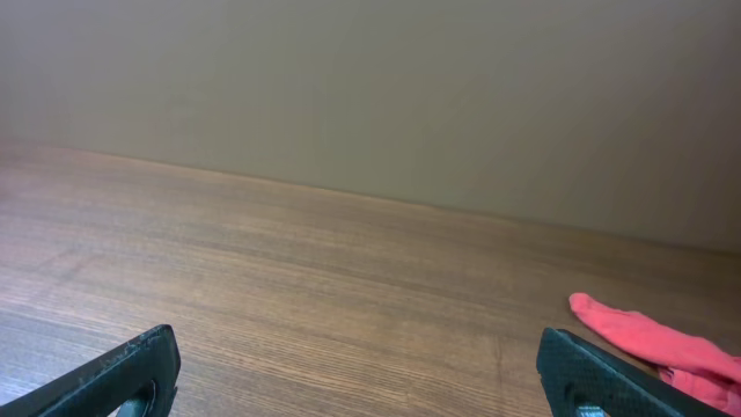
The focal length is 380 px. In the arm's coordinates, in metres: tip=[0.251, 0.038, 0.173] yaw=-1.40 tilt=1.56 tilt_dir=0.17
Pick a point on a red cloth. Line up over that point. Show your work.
Red cloth: at (698, 368)
Spot straight below the gripper: below the picture
Gap right in the picture ≈ 0.309 m
Gap up in the picture ≈ 0.170 m
Picture right, in the arm's axes = (cos(yaw), sin(yaw)) = (cos(-1.40), sin(-1.40)) = (0.170, -0.985)
Picture up, in the arm's axes = (-sin(yaw), cos(yaw)) = (0.985, 0.170)
Move = gap right · picture right + gap up · picture up = 0.309 · (0.170, -0.985) + 0.170 · (0.985, 0.170) = (0.220, -0.275) m
Target = tip + move = (0.251, 0.038) + (0.220, -0.275) = (0.471, -0.237) m
Distance to move = √(0.220² + (-0.275)²) = 0.352 m
Lined up to begin with (within 0.02 m)? 0.352 ≥ 0.02, so no
